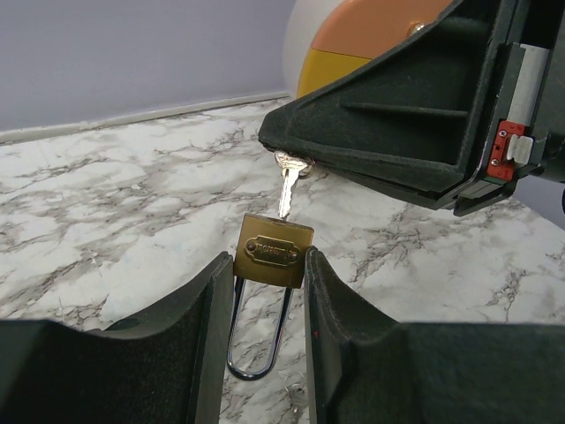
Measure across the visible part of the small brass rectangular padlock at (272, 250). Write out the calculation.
Physical size: about 2.6 cm
Opposite edges: (265, 283), (280, 220)
Size in pixels = sqrt((280 - 265)^2 + (283 - 220)^2) = 65 px
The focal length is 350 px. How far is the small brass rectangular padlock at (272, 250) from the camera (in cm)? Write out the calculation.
Distance = focal length * physical size / size in pixels = 350 * 2.6 / 65 = 14.0 cm
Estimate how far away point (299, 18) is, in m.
0.456
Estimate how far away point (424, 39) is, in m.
0.136
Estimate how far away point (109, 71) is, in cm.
50.2
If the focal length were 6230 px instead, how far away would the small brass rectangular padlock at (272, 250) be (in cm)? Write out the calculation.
Distance = focal length * physical size / size in pixels = 6230 * 2.6 / 65 = 249.2 cm
